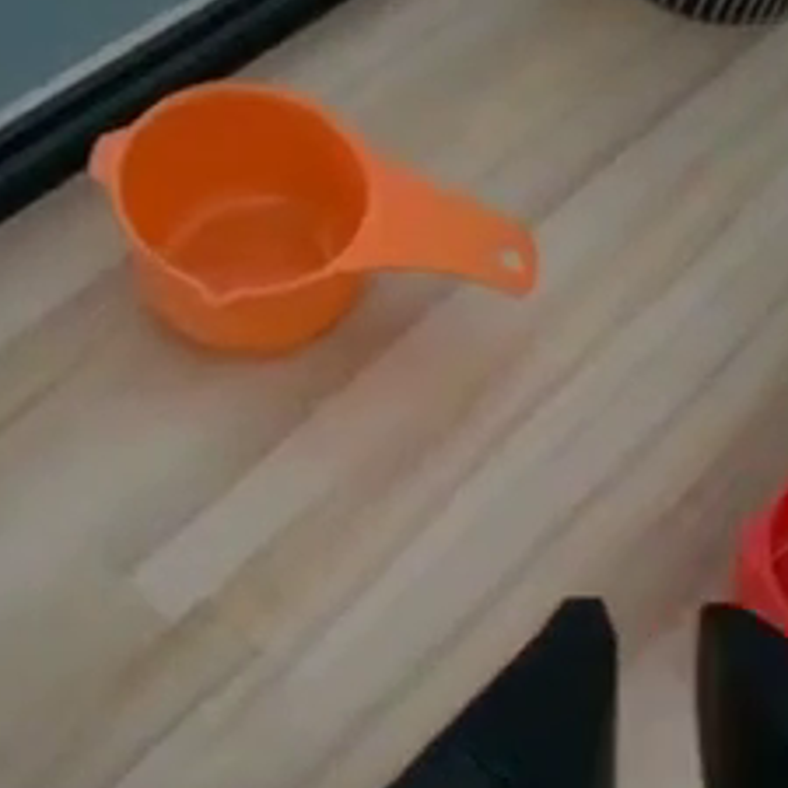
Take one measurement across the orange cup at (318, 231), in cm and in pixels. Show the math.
Physical span ≈ 8.1 cm
Edge pixels: (284, 94), (340, 318)
Span in pixels = √((340 − 284)² + (318 − 94)²) = 231 px
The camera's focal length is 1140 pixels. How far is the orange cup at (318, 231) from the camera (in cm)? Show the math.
Depth = focal length × physical span / span in pixels = 1140 × 8.1 / 231 = 40.0 cm
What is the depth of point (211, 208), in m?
0.42
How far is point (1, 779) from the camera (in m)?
0.34
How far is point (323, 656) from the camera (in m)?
0.37
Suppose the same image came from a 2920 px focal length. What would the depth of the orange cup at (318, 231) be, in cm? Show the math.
Depth = focal length × physical span / span in pixels = 2920 × 8.1 / 231 = 102.4 cm
